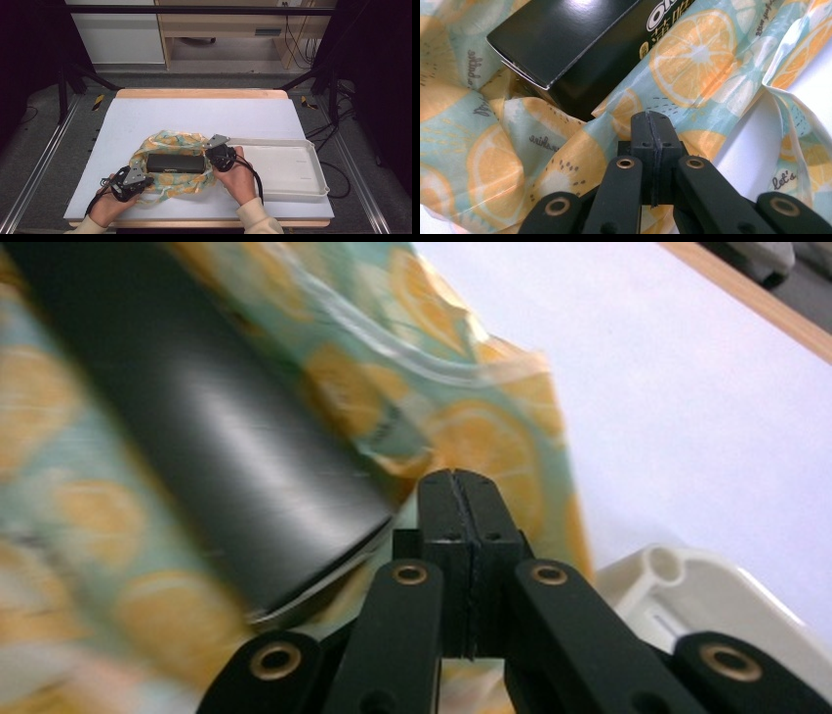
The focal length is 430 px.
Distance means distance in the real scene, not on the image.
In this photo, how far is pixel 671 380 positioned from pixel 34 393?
297 mm

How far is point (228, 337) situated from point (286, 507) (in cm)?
6.5

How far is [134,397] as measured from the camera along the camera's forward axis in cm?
12.7

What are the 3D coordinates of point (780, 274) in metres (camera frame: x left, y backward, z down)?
(-1.155, -1.343, -0.642)

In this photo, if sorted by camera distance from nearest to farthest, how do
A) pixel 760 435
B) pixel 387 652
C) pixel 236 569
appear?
pixel 387 652, pixel 236 569, pixel 760 435

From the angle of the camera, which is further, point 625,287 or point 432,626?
point 625,287

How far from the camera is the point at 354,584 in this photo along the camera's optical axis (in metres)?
0.104

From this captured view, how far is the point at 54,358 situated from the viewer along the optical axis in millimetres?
131

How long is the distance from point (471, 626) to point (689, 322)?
298mm

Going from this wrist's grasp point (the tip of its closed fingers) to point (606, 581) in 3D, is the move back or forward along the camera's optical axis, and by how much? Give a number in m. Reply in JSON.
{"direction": "forward", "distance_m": 0.063}

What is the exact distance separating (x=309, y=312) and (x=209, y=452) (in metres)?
0.063

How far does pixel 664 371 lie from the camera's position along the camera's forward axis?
256 millimetres

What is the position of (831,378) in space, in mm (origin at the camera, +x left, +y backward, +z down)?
(-276, -282, -66)

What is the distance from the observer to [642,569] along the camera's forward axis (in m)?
0.152

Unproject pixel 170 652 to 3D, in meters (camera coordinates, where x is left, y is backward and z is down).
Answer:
(0.070, -0.120, 0.050)

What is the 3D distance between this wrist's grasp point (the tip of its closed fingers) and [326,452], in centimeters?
4.2

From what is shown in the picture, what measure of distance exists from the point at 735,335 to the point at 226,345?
31.7cm

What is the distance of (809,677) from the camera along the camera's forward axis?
0.511 ft

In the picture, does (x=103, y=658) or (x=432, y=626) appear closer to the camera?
(x=432, y=626)

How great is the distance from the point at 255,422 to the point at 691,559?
0.528 feet

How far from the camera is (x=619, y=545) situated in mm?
198

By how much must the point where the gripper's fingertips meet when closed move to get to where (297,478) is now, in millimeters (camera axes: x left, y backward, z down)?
(43, -13, -6)

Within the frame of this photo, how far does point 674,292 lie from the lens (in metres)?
0.294

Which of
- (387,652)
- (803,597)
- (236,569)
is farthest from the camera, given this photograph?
(803,597)

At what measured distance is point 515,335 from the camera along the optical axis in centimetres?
24.7

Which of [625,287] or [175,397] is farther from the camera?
[625,287]

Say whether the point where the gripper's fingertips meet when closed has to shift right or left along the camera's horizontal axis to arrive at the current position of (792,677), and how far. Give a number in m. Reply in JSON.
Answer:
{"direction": "right", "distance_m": 0.037}
